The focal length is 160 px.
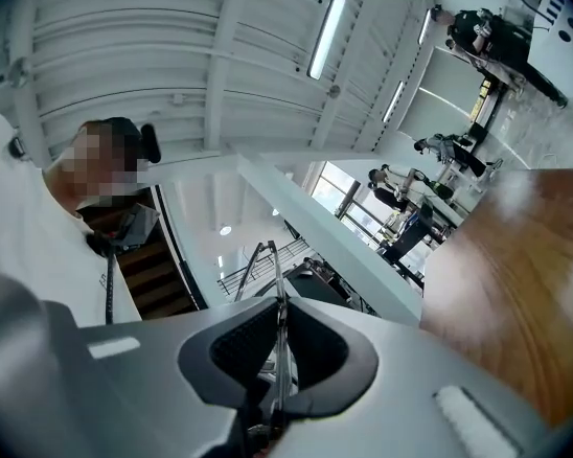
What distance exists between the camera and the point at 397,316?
0.88m

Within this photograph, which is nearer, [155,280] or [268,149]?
[155,280]

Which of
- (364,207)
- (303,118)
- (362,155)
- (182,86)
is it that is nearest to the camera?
(182,86)

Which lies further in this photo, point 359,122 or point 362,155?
point 362,155

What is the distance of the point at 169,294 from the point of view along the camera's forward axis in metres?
1.58

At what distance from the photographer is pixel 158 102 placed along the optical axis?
3.061 ft

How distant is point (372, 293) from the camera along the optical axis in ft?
3.24

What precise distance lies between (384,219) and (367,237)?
1130 mm

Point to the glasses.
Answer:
(274,262)

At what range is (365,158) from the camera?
13.888 feet

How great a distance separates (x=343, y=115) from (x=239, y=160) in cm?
253.3

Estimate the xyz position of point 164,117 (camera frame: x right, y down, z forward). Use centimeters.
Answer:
(-117.4, -105.7, 106.9)

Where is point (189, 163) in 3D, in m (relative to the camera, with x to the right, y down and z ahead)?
(-0.981, -0.654, 1.362)

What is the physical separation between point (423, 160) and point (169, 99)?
6185 millimetres

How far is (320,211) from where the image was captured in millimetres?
1242

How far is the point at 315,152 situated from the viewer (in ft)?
8.59

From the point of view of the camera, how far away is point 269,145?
6.762 ft

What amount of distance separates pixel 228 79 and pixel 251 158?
905mm
